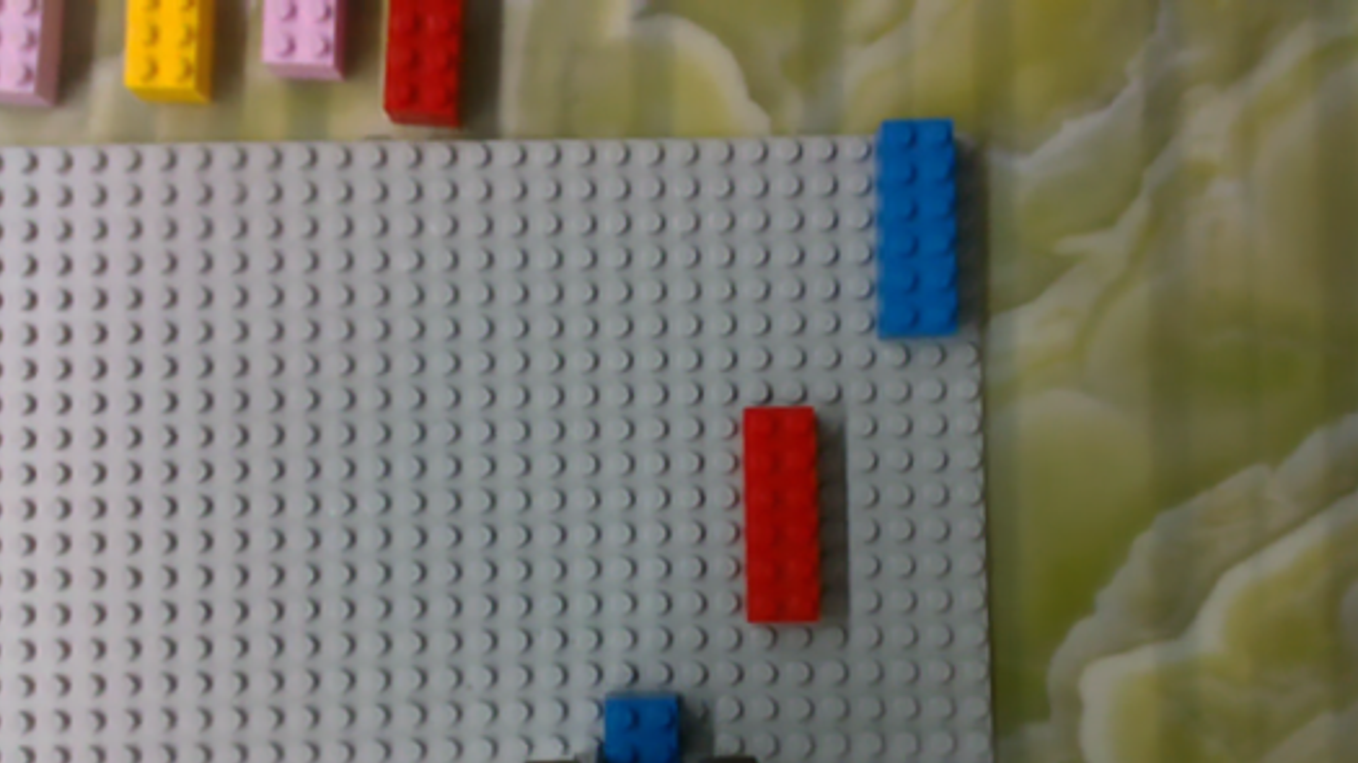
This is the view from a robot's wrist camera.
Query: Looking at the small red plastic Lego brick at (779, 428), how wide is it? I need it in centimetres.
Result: About 1.6 cm, judging by the image.
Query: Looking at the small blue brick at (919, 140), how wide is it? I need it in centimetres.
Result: About 1.7 cm, judging by the image.
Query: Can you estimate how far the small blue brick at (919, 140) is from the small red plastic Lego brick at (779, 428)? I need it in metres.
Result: I get 0.071 m.
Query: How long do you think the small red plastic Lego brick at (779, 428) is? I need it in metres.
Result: It's 0.046 m long.
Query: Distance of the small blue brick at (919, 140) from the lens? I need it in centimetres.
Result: Around 25.9 cm.
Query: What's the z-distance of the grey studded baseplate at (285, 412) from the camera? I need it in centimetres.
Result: I'd say 26.6 cm.
